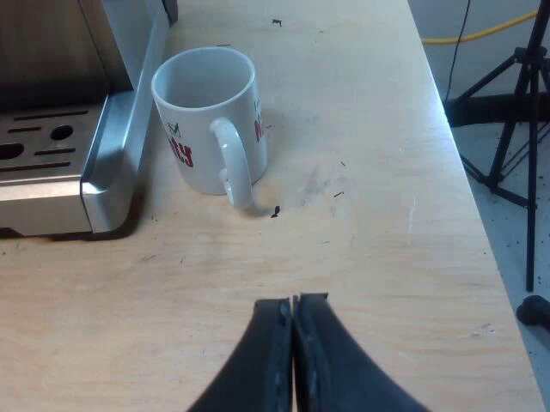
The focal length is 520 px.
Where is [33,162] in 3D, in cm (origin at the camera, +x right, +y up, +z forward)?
(-19.7, 4.2, 41.8)

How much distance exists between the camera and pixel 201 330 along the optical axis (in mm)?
374

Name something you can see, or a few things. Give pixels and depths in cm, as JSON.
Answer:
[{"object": "machine", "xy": [111, 163], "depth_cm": 41.8}, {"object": "tray", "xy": [34, 154], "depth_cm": 42.7}, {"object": "mug", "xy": [207, 120], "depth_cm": 39.1}]

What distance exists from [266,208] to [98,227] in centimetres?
13.6

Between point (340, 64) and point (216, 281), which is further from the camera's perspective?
point (340, 64)

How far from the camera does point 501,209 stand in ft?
4.61

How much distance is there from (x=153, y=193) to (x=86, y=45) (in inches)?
5.31

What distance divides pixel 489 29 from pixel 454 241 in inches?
42.05

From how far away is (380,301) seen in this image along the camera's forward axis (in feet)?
1.24

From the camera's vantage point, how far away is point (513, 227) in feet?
4.47

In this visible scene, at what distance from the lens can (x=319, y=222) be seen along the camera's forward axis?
429mm

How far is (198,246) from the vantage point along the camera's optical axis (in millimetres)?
423

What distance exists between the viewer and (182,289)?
39.8 centimetres

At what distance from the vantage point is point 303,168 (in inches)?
18.54

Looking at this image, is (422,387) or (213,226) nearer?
(422,387)

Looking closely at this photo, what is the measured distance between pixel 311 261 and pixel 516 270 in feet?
3.41

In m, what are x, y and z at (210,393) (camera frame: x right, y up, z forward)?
(-0.010, -0.026, 0.076)

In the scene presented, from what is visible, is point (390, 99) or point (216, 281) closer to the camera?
point (216, 281)
